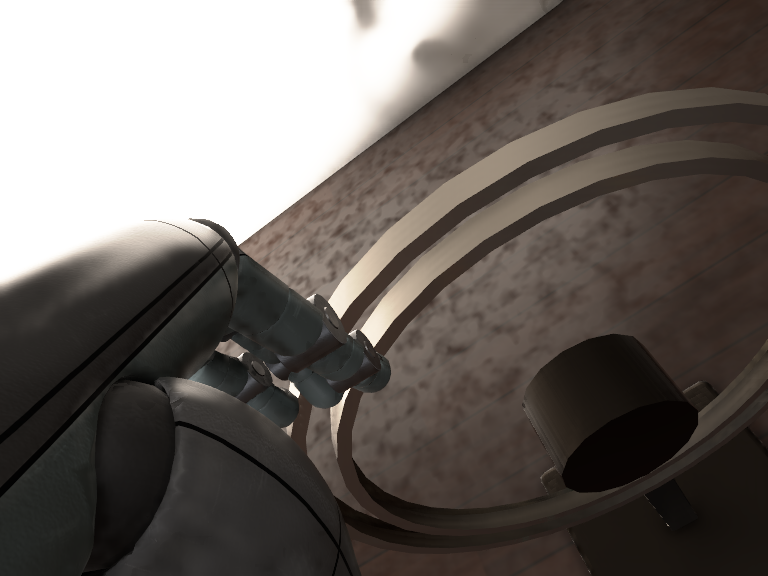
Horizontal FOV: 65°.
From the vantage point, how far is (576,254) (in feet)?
3.937

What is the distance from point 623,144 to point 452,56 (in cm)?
63.1

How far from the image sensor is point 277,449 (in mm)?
94

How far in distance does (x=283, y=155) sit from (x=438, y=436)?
3.256 ft

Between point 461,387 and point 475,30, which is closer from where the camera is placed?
point 461,387

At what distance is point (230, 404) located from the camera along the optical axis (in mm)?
94

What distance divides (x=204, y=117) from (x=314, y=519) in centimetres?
167.7

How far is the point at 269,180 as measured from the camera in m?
1.801

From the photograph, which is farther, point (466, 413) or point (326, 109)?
point (326, 109)

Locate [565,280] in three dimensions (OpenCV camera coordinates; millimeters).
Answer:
(354, -15, 1180)

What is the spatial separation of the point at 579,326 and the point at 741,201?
0.357 m

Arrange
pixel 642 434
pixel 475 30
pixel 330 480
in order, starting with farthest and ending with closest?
pixel 475 30
pixel 330 480
pixel 642 434

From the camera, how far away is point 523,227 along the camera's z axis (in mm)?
316

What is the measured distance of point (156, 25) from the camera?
1452 millimetres

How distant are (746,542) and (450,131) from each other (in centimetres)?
118.4

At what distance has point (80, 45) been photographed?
4.706ft

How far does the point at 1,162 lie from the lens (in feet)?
5.104

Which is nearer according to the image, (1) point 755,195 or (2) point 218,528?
(2) point 218,528

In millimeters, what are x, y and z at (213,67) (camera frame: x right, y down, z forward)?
(-437, -565, 1550)

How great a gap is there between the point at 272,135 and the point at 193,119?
0.709 ft

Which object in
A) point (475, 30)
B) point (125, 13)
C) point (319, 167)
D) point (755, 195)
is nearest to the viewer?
point (755, 195)

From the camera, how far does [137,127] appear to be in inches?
62.77

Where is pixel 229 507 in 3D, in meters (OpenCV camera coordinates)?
(-0.022, 0.031, 0.084)
